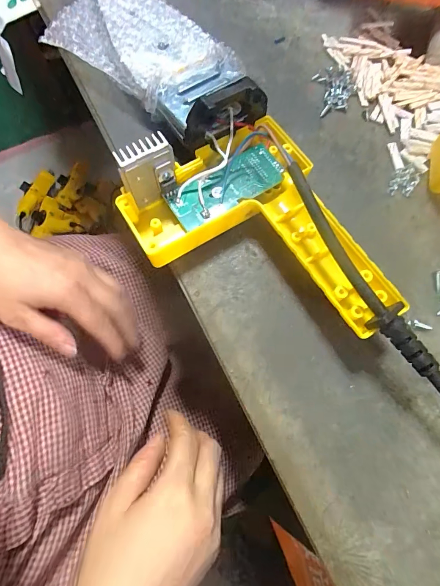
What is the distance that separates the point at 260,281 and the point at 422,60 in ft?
0.768

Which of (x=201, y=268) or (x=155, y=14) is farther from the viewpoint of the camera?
(x=155, y=14)

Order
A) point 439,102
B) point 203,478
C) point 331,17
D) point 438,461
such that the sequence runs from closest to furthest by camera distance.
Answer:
point 438,461, point 203,478, point 439,102, point 331,17

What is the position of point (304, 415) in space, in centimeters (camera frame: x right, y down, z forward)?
(4.7, 6.9, 19.0)

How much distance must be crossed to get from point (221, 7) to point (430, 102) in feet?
0.636

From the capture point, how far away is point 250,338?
0.661ft

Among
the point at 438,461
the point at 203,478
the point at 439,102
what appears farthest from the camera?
the point at 439,102

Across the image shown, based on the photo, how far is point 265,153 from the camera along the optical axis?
22.2cm

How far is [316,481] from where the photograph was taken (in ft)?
0.593

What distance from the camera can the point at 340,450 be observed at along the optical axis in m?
0.186

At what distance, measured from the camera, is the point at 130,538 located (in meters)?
0.200

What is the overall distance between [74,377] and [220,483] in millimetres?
155

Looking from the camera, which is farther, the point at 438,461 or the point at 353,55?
the point at 353,55

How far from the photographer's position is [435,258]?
0.728ft

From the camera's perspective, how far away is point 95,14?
0.255m

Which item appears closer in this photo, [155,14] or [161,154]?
[161,154]

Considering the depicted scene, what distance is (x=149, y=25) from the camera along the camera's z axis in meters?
0.240

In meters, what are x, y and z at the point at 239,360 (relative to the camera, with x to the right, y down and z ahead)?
(0.011, 0.039, 0.197)

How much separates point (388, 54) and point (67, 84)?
0.959 meters

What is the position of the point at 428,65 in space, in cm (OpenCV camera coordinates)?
(16.8, -18.3, 26.2)

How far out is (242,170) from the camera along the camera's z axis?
21.8 centimetres

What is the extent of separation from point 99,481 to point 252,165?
0.283 meters

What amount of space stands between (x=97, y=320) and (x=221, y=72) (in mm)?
212
